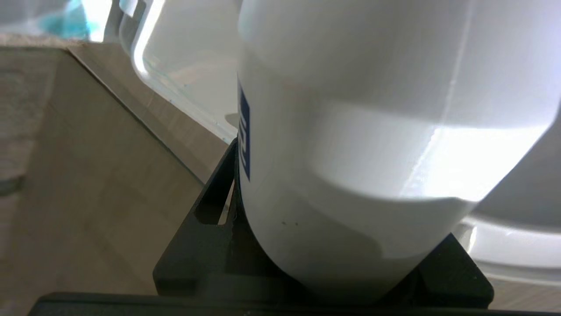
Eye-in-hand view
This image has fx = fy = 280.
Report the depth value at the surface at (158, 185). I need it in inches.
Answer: ~31.0 inches.
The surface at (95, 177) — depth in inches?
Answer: ~33.7 inches.
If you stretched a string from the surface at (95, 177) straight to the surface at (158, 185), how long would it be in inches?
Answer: ~9.2 inches.
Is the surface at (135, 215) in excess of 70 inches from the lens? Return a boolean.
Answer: False
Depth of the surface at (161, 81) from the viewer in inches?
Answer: ~10.8 inches.
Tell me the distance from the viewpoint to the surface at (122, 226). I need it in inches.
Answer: ~35.5 inches.
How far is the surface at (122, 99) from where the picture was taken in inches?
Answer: ~28.2 inches.
